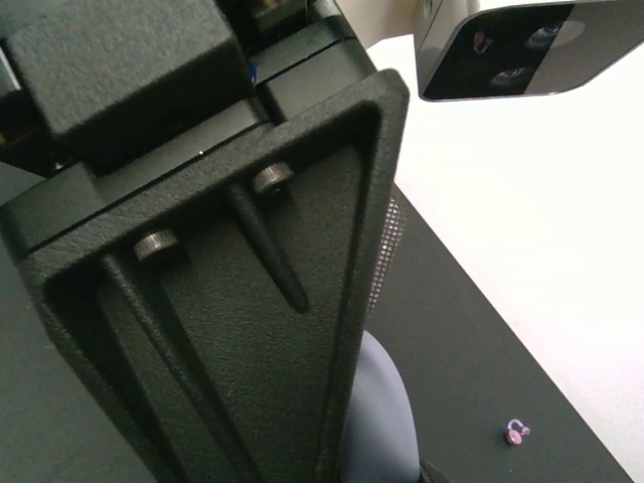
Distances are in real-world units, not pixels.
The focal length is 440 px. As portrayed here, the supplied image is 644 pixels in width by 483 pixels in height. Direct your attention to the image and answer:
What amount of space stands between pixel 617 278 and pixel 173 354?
654mm

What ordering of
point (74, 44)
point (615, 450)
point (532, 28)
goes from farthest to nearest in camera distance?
point (615, 450) → point (532, 28) → point (74, 44)

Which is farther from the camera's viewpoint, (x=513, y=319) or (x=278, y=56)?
(x=513, y=319)

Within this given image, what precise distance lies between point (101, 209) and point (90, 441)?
0.993 ft

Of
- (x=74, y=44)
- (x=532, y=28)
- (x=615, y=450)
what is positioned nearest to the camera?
(x=74, y=44)

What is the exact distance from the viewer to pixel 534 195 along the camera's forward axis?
0.634 metres

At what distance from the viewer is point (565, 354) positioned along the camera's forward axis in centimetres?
64.0

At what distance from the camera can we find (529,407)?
1.889ft

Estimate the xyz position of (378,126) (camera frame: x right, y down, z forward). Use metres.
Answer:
(0.009, -0.018, 0.070)

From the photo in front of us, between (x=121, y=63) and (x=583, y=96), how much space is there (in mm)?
650

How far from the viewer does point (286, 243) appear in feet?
0.250

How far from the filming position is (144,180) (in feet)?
0.222

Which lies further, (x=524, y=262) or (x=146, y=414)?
(x=524, y=262)

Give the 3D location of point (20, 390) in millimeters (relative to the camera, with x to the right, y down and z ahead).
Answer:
(-213, 106, 294)

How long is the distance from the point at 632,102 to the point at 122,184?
0.645m

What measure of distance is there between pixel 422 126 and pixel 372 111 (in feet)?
2.314

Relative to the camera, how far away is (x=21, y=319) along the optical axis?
0.323 metres

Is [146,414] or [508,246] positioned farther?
[508,246]

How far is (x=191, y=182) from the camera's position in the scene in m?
0.067

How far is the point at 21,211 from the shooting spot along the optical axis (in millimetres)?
70

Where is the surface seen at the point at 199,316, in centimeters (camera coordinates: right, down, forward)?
(-2.2, 1.3, 7.7)

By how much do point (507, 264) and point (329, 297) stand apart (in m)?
0.662

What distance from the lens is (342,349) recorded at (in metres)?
0.078
